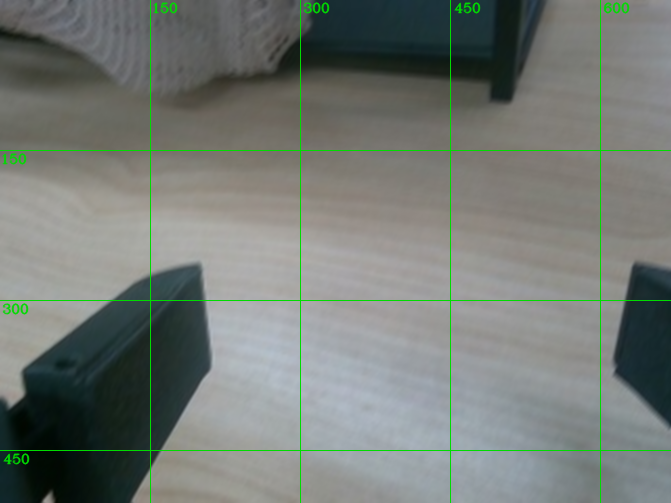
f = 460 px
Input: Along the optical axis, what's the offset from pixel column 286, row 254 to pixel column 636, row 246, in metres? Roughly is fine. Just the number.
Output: -0.03
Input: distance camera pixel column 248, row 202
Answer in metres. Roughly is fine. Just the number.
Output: 0.19
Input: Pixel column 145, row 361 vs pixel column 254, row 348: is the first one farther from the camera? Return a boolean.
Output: False
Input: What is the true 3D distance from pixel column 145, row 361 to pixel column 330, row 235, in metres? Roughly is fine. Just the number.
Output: 0.11
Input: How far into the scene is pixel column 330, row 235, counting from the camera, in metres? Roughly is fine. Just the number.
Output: 0.17
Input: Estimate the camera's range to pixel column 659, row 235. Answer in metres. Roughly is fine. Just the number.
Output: 0.14
